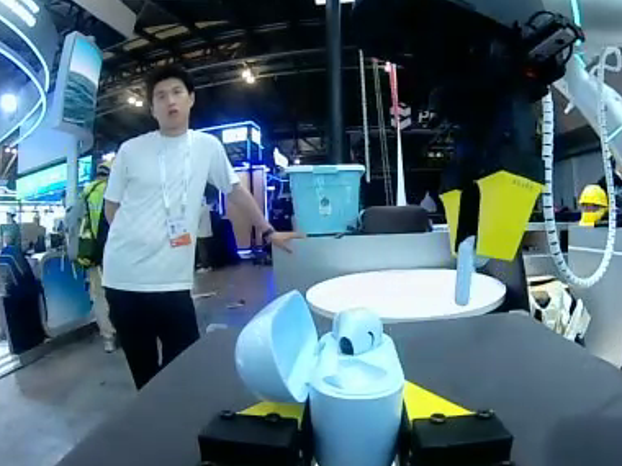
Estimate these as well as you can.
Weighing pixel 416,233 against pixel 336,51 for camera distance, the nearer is pixel 416,233.
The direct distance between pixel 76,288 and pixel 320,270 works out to 8.8 feet.
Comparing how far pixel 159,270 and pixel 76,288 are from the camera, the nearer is pixel 159,270.
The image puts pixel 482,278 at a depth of 3.6 feet.
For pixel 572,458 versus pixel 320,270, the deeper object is pixel 320,270.
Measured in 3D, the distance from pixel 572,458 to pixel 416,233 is 4.1 feet.
